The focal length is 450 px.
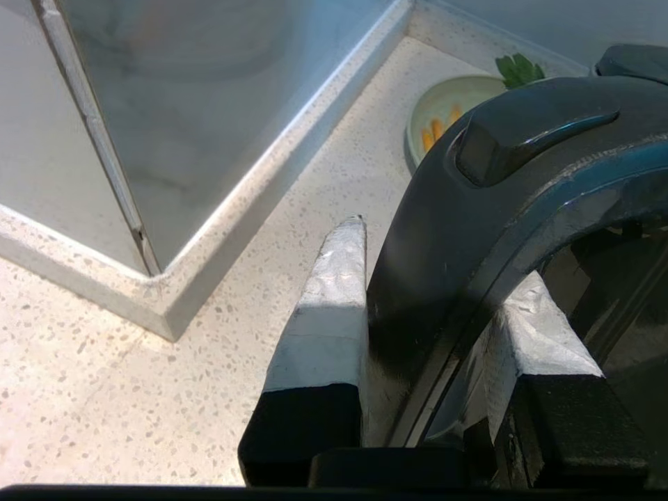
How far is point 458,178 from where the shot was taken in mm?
106

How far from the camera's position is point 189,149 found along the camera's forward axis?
0.774ft

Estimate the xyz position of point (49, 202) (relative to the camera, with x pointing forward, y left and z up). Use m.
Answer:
(0.245, 0.144, 0.024)

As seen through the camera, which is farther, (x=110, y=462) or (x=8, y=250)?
(x=8, y=250)

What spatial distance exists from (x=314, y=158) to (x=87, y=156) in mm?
223

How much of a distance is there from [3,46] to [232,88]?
0.107m

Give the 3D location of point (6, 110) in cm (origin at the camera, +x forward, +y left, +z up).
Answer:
(19.0, 12.8, 5.5)

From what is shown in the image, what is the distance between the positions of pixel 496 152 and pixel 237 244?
243 mm

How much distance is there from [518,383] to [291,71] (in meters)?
0.276

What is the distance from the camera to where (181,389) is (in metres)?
0.276

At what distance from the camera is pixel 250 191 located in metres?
0.312

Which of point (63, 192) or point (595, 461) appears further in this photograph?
point (63, 192)

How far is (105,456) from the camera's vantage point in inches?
9.89

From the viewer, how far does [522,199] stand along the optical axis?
0.301 ft

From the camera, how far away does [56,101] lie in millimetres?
168

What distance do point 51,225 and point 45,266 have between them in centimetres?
2.9

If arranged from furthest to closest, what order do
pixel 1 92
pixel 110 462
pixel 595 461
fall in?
pixel 110 462
pixel 1 92
pixel 595 461

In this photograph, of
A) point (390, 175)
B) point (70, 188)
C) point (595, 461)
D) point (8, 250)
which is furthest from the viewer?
point (390, 175)

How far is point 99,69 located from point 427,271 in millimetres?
131

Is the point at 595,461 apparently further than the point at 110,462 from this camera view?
No

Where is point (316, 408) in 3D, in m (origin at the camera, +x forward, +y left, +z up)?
(0.081, 0.003, -0.028)

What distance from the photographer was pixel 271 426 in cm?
7.7

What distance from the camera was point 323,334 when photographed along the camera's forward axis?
0.096 metres
